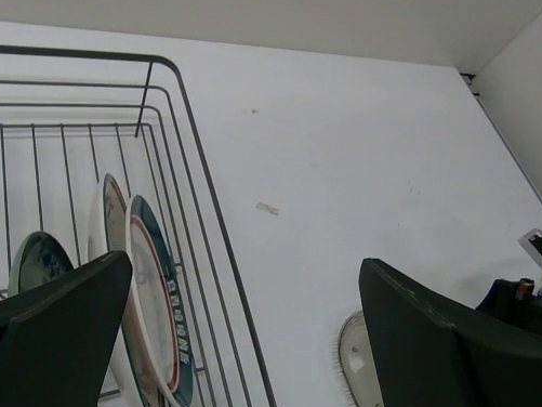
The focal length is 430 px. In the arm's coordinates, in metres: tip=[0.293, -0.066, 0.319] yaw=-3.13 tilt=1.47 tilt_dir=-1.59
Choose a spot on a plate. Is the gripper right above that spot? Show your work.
Plate: pixel (155, 288)
Going straight down, the gripper lands at: (141, 406)
Error right in the picture ≈ -0.008 m, after correcting for the viewing angle (in raw pixels, the point is right of the landing spot)
Error up in the picture ≈ 0.096 m
Picture right, in the arm's axes = (cos(yaw), sin(yaw)) = (cos(-3.13), sin(-3.13)) = (-1.000, -0.012)
Picture up, in the arm's axes = (-sin(yaw), cos(yaw)) = (0.012, -1.000)
Move = error right × picture right + error up × picture up = -0.008 × (-1.000, -0.012) + 0.096 × (0.012, -1.000) = (0.009, -0.096) m
Target = tip + move = (0.293, -0.066) + (0.009, -0.096) = (0.302, -0.162) m
Length of the move = √(0.009² + (-0.096)²) = 0.096 m
Lined up (within 0.02 m)? 0.096 ≥ 0.02, so no
